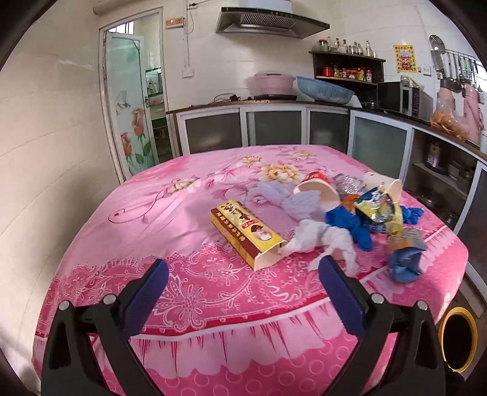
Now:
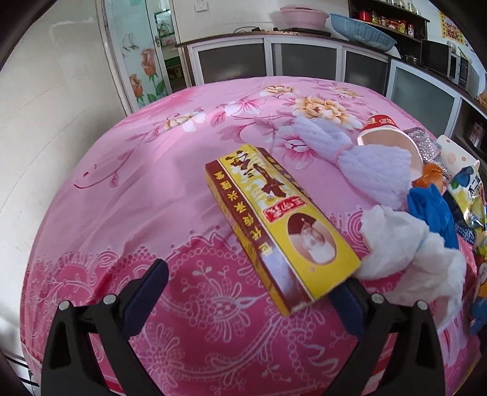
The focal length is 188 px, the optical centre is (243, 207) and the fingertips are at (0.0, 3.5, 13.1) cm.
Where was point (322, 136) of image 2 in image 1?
[273, 192]
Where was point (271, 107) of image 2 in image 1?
[244, 175]
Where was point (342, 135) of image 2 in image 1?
[284, 190]
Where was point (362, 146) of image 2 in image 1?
[294, 194]
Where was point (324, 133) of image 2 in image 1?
[274, 190]
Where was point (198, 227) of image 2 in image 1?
[208, 241]
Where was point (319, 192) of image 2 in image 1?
[271, 221]
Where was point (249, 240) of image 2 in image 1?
[235, 237]
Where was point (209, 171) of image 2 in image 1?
[213, 213]
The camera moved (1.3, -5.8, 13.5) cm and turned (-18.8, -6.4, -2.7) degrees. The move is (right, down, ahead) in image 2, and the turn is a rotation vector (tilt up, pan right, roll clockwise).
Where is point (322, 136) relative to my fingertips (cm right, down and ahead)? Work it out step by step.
Same point in image 1: (273, 192)
Lens distortion: too large to triangulate
Depth by eye: about 17.3 cm
Right of the camera: about 8.3 cm
Down from the camera: about -7.4 cm
From the fingertips = (right, down, depth) - fingertips = (8.3, -7.4, 17.3) - (0.0, 3.5, 13.1) = (8.3, -10.9, 4.2) cm
Between the fingers? no
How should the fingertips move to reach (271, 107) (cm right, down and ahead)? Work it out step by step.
Same point in image 1: (244, 175)
Lens distortion: too large to triangulate
Depth by eye: about 29.4 cm
Right of the camera: about 5.0 cm
Down from the camera: about -17.4 cm
From the fingertips = (right, down, depth) - fingertips = (5.0, -17.4, 29.4) - (0.0, 3.5, 13.1) = (5.0, -20.9, 16.3) cm
Between the fingers? no
